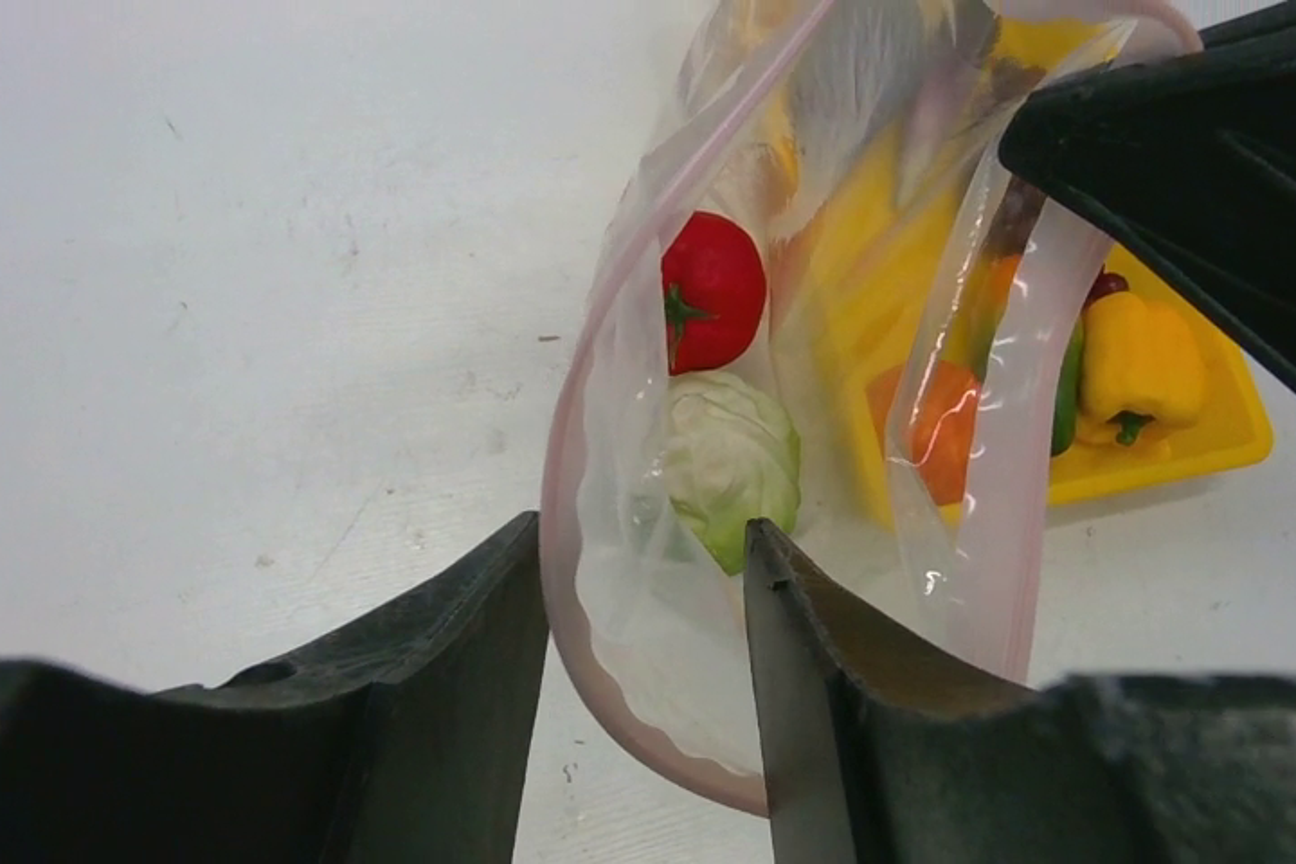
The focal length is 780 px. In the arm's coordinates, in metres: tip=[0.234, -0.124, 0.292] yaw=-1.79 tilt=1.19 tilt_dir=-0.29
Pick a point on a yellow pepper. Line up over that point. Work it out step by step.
Yellow pepper: at (1142, 359)
Going straight down, the gripper lands at: (582, 625)
Error right in the image ~ 0.302 m
Error up in the image ~ 0.146 m
Image right, in the arm's axes = (cos(yaw), sin(yaw)) = (cos(-1.79), sin(-1.79)) = (-0.217, -0.976)
Image up, in the arm's axes = (-sin(yaw), cos(yaw)) = (0.976, -0.217)
Move = error right * image right + error up * image up = 0.302 * (-0.217, -0.976) + 0.146 * (0.976, -0.217) = (0.077, -0.326) m
Target = tip + move = (0.234, -0.124) + (0.077, -0.326) = (0.311, -0.450) m
Distance to move = sqrt(0.077**2 + (-0.326)**2) = 0.335 m
Lined up before moving (within 0.02 m)? 0.335 >= 0.02, so no
